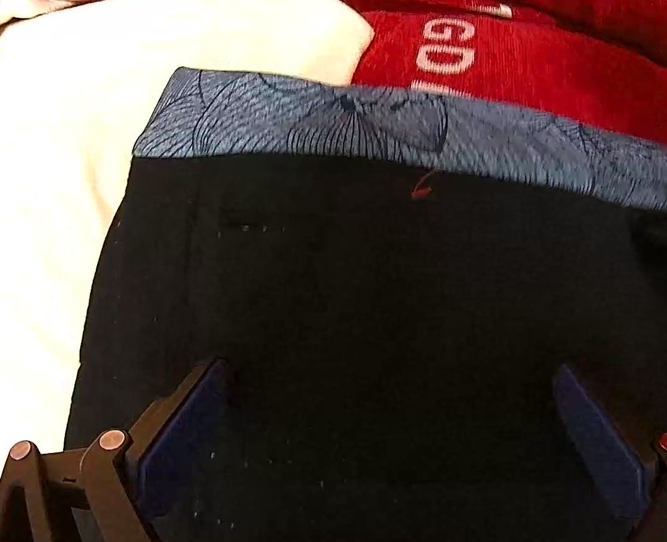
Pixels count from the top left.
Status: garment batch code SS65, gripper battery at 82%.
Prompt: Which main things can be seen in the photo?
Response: Dark garment, cream fabric, red lettered fabric, gripper fingers

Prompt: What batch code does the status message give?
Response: SS65

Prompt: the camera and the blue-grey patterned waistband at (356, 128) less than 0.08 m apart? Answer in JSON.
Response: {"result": false}

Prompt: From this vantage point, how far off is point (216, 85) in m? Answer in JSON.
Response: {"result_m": 0.173}

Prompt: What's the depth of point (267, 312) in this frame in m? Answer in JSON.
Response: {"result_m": 0.140}

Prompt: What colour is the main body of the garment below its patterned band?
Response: It is black.

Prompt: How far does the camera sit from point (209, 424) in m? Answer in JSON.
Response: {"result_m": 0.103}

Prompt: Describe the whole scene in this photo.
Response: A dark piece of clothing with a patterned band along its top edge is laid out flat, with gripper fingers reaching in from the lower corners. Cream fabric lies to the left, and red fabric with pale lettering is at the top. A small reddish thread or mark shows on the dark cloth just below the band.

